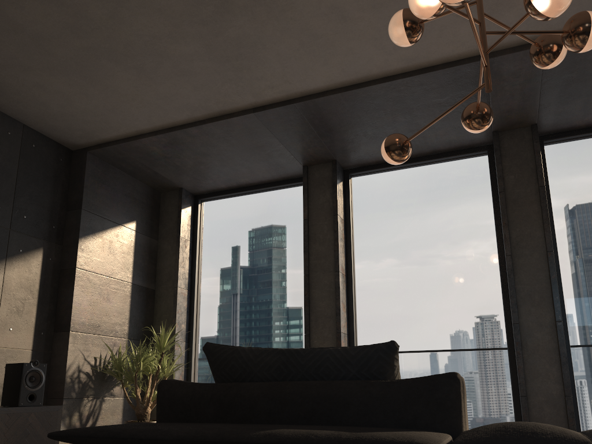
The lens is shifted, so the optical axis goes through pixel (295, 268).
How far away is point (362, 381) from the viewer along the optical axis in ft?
3.75

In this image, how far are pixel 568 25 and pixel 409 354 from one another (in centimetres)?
316

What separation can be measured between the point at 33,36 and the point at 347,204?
319 centimetres

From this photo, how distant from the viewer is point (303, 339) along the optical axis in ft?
17.6

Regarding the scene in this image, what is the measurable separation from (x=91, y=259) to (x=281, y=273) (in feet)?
6.45

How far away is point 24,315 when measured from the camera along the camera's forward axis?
4500 millimetres

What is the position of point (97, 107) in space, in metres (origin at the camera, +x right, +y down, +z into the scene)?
(-1.72, -1.40, 4.43)

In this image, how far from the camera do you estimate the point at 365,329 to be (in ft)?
16.9

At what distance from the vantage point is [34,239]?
4670mm

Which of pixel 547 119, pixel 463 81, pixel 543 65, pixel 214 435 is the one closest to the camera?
pixel 214 435

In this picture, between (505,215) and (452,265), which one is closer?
(505,215)

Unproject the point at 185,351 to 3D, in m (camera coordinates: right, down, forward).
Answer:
(-1.26, 0.93, 5.79)

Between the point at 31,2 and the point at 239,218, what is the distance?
3151 millimetres

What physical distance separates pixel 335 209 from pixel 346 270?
25.1 inches

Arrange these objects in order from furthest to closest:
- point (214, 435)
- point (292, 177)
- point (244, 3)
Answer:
point (292, 177) → point (244, 3) → point (214, 435)

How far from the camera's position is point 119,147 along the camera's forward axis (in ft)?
16.5

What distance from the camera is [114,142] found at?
5007 mm

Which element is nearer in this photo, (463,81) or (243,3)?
(243,3)

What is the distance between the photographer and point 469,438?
0.84 m

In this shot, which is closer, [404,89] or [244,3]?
[244,3]

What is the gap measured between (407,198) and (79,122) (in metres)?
3.24

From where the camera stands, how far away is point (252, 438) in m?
0.96

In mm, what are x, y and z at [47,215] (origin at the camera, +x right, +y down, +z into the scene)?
(-2354, -506, 4828)
